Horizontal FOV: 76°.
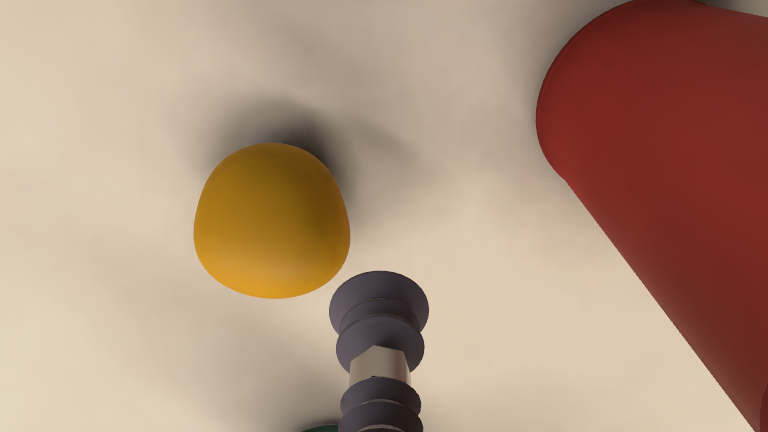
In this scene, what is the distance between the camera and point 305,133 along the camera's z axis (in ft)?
0.564

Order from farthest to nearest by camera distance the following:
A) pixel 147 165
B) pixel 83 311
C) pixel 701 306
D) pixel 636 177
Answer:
pixel 83 311
pixel 147 165
pixel 636 177
pixel 701 306

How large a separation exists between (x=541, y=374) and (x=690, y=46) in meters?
0.165

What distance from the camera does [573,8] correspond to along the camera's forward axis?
0.499ft

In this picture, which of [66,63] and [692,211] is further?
[66,63]

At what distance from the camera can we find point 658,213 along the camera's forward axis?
0.309 feet

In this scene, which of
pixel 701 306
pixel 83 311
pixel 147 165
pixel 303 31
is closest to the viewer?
pixel 701 306

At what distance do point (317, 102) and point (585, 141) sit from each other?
0.284 feet

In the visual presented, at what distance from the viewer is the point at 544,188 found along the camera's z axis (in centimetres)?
18.2

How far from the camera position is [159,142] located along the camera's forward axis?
6.83 inches

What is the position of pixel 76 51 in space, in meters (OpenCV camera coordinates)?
(-0.099, -0.053, 0.158)

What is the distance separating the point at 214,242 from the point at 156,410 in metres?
0.148

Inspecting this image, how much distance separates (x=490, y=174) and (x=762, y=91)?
0.099m

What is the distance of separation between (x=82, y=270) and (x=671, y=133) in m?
0.211

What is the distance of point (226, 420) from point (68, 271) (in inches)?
4.10

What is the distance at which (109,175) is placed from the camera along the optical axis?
0.589 ft

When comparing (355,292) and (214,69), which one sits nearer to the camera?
(355,292)

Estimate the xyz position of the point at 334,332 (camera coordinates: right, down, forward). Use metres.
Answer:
(-0.022, 0.051, 0.217)

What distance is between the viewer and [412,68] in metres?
0.161

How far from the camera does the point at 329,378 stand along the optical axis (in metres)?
0.231

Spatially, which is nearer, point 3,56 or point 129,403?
point 3,56

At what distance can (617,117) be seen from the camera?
0.378 feet

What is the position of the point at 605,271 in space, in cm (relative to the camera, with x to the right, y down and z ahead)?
(9.1, 2.3, 20.1)
